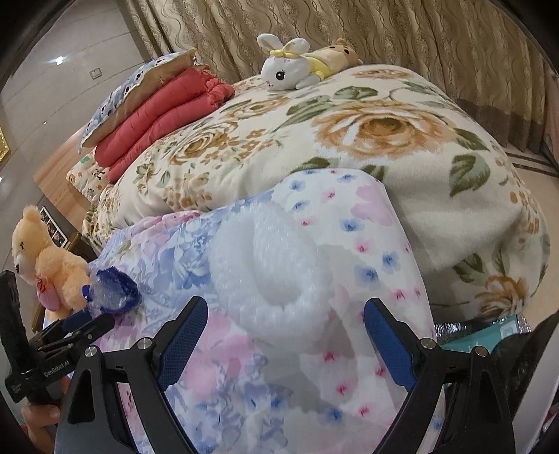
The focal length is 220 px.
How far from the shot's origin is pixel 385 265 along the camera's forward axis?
0.131 meters

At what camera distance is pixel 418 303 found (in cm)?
11.1

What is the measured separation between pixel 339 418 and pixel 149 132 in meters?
0.833

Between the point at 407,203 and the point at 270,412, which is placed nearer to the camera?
the point at 270,412

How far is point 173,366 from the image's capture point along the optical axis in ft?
0.222

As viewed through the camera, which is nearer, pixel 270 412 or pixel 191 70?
pixel 270 412

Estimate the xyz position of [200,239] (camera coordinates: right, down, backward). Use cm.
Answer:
(-8.9, -0.1, -21.7)

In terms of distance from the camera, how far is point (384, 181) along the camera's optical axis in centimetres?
20.3

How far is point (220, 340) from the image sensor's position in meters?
0.135

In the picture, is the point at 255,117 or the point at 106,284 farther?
the point at 255,117

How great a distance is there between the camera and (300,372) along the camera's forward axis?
0.104 metres

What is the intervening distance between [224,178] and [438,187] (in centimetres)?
28.8

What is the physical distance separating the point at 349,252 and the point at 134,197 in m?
0.534

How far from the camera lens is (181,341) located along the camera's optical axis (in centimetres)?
8.0

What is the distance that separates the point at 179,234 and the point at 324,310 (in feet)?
0.703

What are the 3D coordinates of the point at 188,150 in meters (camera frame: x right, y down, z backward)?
(-0.194, -0.180, -0.377)

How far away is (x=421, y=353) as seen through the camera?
6.2 cm
